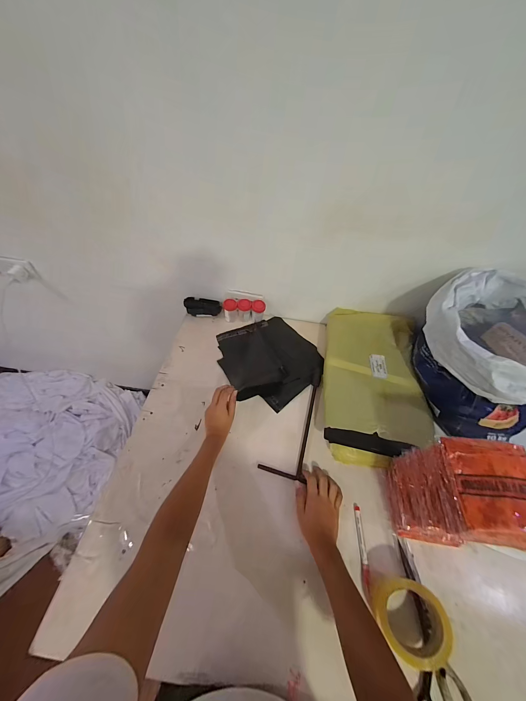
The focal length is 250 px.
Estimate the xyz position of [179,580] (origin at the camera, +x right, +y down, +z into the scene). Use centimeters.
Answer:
(-14.6, 40.1, 44.4)

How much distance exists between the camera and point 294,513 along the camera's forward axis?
0.52m

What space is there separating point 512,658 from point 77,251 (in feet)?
6.18

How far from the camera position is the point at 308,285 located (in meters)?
0.79

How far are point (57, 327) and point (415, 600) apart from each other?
1.76m

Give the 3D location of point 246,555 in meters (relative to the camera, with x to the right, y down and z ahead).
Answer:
(-0.032, 0.392, 0.486)

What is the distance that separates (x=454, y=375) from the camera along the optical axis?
1.795 ft

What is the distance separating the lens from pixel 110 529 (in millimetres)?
487

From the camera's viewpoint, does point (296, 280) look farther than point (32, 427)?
No

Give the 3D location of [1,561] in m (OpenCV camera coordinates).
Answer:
(-1.037, 0.836, 1.007)

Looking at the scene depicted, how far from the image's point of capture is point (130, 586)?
297 millimetres

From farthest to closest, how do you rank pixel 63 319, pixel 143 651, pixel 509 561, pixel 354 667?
pixel 63 319
pixel 509 561
pixel 354 667
pixel 143 651

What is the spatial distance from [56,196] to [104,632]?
1527 millimetres

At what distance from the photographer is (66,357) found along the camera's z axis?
1.50 metres

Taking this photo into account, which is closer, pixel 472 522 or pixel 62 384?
pixel 472 522

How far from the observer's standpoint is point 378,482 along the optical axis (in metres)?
0.58

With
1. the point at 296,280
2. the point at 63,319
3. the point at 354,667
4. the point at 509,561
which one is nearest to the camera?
the point at 354,667

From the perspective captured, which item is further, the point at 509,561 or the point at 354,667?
the point at 509,561

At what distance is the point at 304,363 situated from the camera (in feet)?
2.47

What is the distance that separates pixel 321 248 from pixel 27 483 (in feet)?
5.00

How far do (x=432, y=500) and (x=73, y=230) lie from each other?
1691 millimetres

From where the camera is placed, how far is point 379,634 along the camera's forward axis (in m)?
0.35

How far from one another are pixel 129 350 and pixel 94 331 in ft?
0.73
